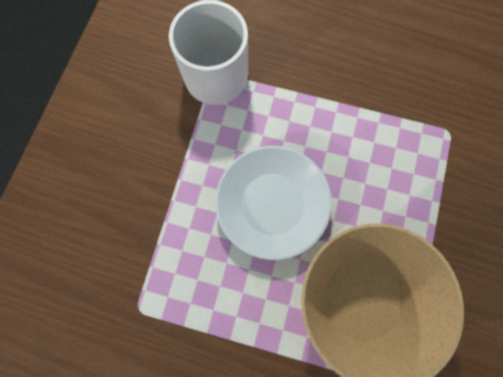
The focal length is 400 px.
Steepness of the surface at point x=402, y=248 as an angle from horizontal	67°
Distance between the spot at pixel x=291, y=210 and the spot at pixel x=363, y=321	160 mm
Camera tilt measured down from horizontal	77°
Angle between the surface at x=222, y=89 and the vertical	1°
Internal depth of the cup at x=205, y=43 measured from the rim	93 mm
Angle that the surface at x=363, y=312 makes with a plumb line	90°
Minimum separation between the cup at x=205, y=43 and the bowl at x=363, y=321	226 mm
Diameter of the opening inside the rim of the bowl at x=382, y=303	160 mm
